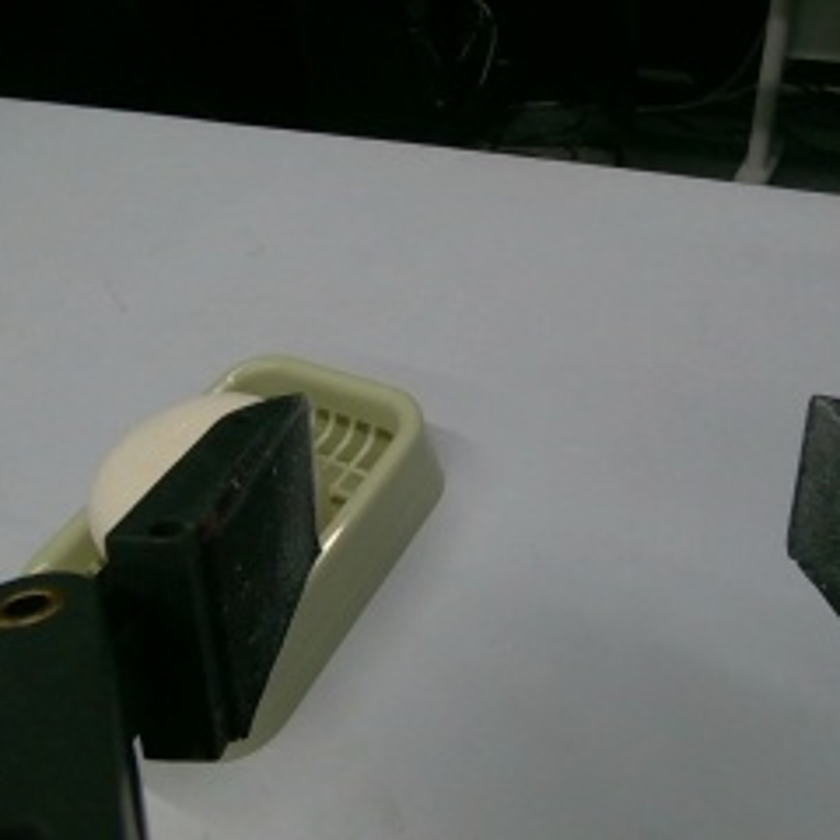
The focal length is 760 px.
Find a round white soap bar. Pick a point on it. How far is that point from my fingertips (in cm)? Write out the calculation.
Where the fingertips would meet: pixel (552, 463), depth ≈ 11.2 cm
Round white soap bar: pixel (155, 446), depth ≈ 22.0 cm
Ahead = object depth - fingertip depth = 22.0 - 11.2 = 10.8 cm
Right of the fingertips ≈ -10.6 cm
Down from the fingertips ≈ 0.1 cm
Total distance = √(ahead² + right² + down²) = √(10.8² + (-10.6)² + 0.1²) = 15.1 cm
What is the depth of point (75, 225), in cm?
42.8
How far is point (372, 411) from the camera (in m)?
0.26
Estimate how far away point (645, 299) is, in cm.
32.5
